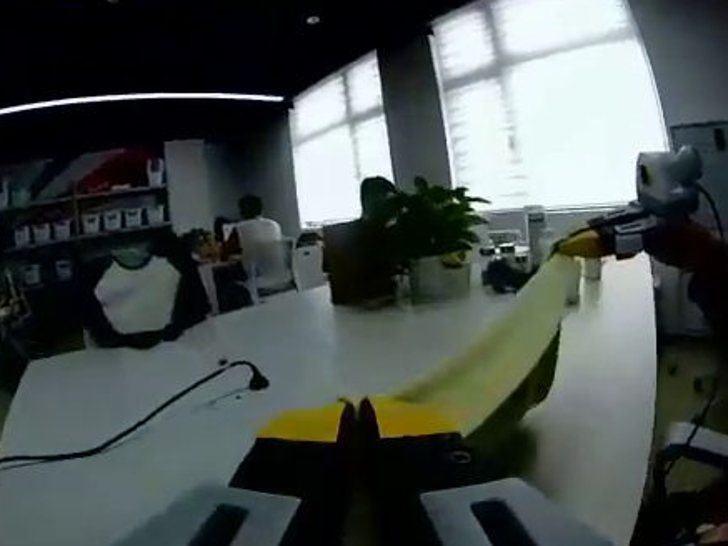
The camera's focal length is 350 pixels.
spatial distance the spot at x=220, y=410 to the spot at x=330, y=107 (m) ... 3.9
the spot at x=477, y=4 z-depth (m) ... 2.1
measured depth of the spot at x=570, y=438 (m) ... 0.3
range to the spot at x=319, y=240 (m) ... 3.7
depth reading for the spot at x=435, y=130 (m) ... 2.8
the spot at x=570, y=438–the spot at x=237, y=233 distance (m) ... 2.9
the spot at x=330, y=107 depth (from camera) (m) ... 3.8
